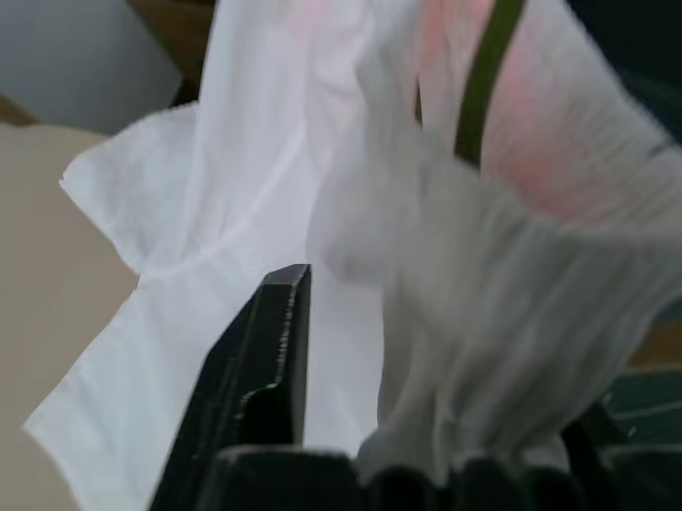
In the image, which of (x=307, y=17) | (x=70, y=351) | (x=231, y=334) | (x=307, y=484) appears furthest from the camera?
(x=70, y=351)

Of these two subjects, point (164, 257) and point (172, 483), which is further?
point (164, 257)

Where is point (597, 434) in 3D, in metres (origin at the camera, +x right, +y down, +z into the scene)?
(0.041, 0.028, 0.065)

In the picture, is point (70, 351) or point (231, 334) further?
point (70, 351)

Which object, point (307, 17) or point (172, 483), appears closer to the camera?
point (172, 483)

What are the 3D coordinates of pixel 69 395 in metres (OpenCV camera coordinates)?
(-0.187, 0.100, 0.294)

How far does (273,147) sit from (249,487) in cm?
21.7

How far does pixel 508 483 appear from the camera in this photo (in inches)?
2.13

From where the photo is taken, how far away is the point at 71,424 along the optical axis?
0.937 ft

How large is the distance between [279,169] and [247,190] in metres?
0.03

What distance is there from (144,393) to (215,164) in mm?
161

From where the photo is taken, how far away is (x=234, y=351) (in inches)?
2.66

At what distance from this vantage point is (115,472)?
0.881ft

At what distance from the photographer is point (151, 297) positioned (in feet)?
0.95

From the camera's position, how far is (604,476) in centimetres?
5.6

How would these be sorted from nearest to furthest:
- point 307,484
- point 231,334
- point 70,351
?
1. point 307,484
2. point 231,334
3. point 70,351

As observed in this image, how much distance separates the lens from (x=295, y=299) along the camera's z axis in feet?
0.26

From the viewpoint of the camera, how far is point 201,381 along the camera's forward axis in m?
0.07

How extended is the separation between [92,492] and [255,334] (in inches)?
11.01

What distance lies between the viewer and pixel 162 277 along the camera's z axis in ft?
0.94

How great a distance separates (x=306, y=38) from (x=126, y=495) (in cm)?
29.1

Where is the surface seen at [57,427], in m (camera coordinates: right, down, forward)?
(-0.192, 0.119, 0.287)
